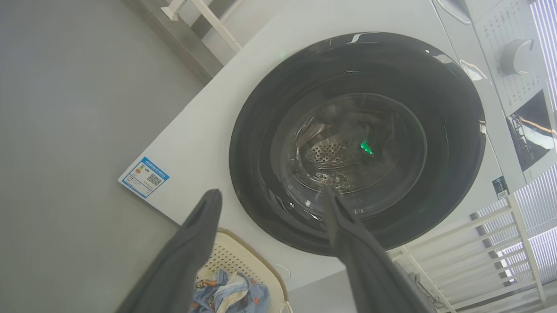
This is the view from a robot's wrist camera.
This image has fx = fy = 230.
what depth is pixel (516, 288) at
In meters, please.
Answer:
Around 1.855 meters
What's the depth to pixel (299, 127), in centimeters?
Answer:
Around 47.1 centimeters
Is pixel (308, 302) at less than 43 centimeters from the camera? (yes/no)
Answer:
No
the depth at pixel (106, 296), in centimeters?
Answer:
Around 41.0 centimeters
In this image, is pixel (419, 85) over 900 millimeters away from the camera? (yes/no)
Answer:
No
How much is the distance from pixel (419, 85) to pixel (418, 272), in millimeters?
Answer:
Around 2072 millimeters
